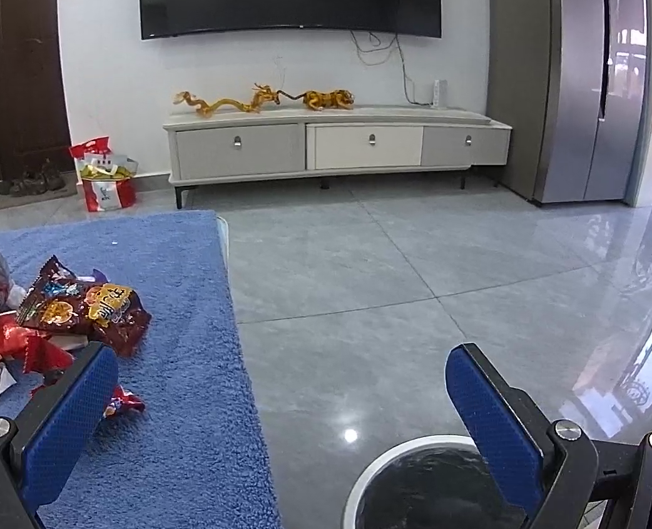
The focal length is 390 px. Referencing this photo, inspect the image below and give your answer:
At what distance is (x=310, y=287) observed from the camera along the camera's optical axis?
3.972 feet

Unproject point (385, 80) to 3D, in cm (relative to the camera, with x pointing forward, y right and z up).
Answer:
(190.1, 34.4, 98.1)

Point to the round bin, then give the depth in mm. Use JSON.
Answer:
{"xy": [423, 516], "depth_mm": 475}

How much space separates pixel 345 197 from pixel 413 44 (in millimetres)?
963

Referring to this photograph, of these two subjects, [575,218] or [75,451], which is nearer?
[75,451]

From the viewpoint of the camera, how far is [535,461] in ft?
0.215

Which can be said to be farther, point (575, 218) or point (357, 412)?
point (575, 218)

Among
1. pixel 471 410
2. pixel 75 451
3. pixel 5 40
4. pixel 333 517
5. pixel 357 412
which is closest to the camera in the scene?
pixel 75 451

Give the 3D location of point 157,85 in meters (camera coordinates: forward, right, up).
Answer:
(1.636, -0.824, 0.888)

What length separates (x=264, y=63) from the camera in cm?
171.3

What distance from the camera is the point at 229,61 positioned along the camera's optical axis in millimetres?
1667

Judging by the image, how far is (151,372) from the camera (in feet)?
0.923

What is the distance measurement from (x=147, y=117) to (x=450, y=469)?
193.8cm

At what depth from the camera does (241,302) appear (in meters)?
1.126

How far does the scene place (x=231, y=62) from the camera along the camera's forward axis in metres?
1.672

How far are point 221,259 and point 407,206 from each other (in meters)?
1.479

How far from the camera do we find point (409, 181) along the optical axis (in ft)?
6.868

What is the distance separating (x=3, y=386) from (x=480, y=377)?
1.128ft
